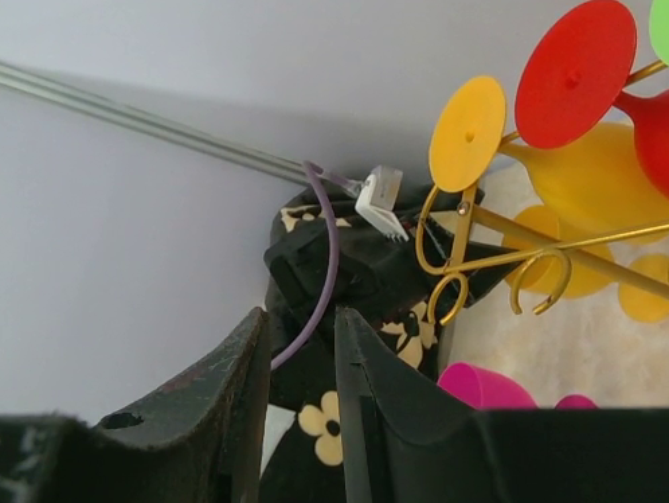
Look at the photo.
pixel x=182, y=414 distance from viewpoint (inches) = 3.0
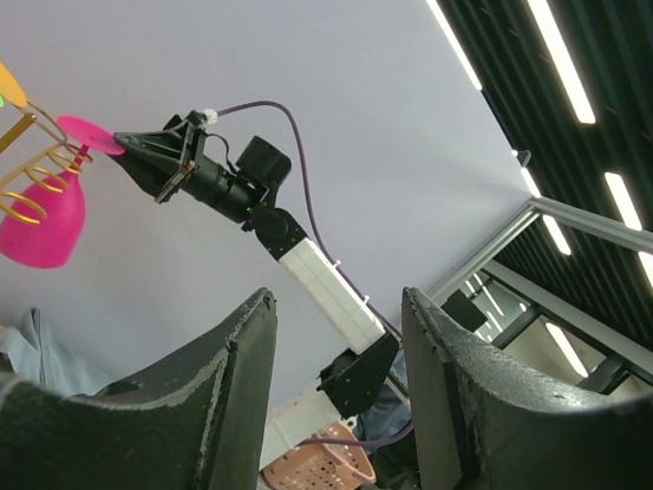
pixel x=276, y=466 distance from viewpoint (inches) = 41.6
